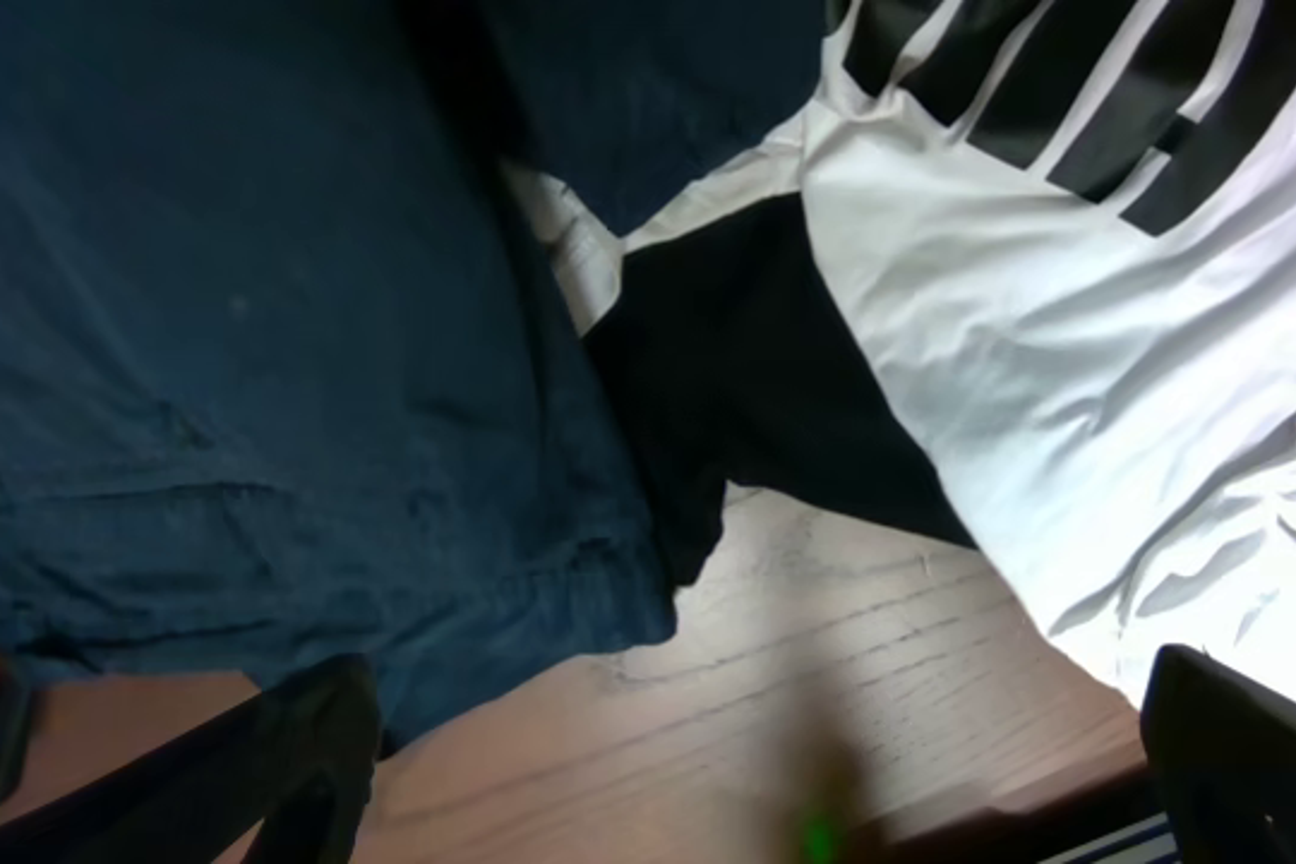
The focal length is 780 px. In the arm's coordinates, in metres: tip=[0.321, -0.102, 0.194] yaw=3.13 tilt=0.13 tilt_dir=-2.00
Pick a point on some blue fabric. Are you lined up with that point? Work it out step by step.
Blue fabric: pixel (315, 476)
Going straight down, the gripper lands at: (728, 361)
Gap right in the image ≈ -0.132 m
Gap up in the image ≈ -0.028 m
Image right, in the arm's axes = (cos(yaw), sin(yaw)) = (cos(3.13), sin(3.13)) = (-1.000, 0.012)
Image up, in the arm's axes = (-sin(yaw), cos(yaw)) = (-0.012, -1.000)
Move = gap right × image right + gap up × image up = -0.132 × (-1.000, 0.012) + (-0.028) × (-0.012, -1.000) = (0.132, 0.026) m
New position = tip + move = (0.321, -0.102) + (0.132, 0.026) = (0.453, -0.076) m
Length of the move = √(0.132² + 0.026²) = 0.135 m
Lined up (within 0.02 m)? 0.135 ≥ 0.02, so no
